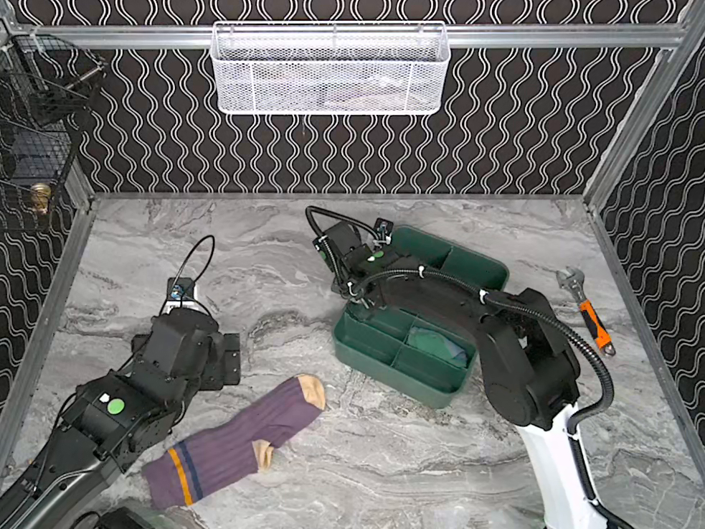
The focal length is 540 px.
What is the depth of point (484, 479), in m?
0.847
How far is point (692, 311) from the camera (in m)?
0.938
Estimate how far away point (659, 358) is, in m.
1.034
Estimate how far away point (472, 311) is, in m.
0.605
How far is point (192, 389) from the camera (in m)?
0.615
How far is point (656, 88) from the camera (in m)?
1.011
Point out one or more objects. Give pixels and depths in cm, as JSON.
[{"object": "purple striped sock", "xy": [192, 469], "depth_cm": 84.8}, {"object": "blue orange striped sock", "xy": [416, 335], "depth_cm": 93.5}]
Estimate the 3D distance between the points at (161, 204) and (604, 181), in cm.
99.9
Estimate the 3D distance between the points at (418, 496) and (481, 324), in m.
0.387
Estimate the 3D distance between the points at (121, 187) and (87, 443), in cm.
87.1
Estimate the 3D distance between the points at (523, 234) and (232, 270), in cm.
63.6
